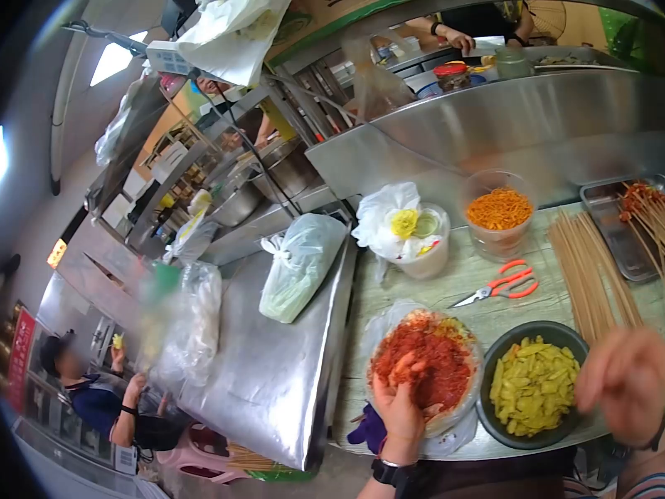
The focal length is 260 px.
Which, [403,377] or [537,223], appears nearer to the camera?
[403,377]

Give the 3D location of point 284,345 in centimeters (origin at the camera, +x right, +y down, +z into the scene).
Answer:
(-10.9, 20.8, 52.5)

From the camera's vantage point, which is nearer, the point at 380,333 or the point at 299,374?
the point at 299,374

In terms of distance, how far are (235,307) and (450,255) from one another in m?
0.700

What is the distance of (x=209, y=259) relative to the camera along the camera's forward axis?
0.987m

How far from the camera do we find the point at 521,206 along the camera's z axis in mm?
402

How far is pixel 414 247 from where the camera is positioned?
1.622 ft

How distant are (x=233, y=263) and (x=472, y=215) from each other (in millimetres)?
859

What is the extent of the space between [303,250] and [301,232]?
0.155 ft

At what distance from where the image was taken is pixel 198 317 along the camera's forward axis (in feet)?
2.237

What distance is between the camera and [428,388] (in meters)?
0.390

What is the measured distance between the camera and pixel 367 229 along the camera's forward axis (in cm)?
53.1

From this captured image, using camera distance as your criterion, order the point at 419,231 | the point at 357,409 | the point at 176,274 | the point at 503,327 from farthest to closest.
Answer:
the point at 176,274 → the point at 419,231 → the point at 357,409 → the point at 503,327

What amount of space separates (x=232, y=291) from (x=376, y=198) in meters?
0.673

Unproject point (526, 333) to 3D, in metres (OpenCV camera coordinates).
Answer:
(0.315, 0.136, 0.313)

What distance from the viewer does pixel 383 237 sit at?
527 mm

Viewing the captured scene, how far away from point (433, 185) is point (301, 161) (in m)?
0.340

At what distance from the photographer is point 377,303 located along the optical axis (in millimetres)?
607

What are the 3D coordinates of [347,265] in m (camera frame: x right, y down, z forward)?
(0.039, 0.041, 0.637)

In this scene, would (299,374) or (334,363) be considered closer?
(299,374)

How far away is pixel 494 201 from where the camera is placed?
45.5 cm

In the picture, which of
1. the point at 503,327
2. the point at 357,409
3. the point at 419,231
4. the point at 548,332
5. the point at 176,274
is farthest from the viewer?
the point at 176,274

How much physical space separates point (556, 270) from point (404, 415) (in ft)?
1.395
